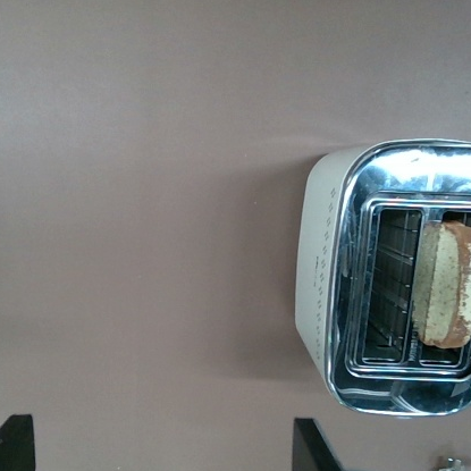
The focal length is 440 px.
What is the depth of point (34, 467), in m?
0.16
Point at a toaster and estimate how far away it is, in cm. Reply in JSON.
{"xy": [371, 198], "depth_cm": 36.8}
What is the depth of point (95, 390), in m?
0.61
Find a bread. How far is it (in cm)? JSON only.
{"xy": [452, 260], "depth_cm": 35.5}
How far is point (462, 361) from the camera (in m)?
0.40
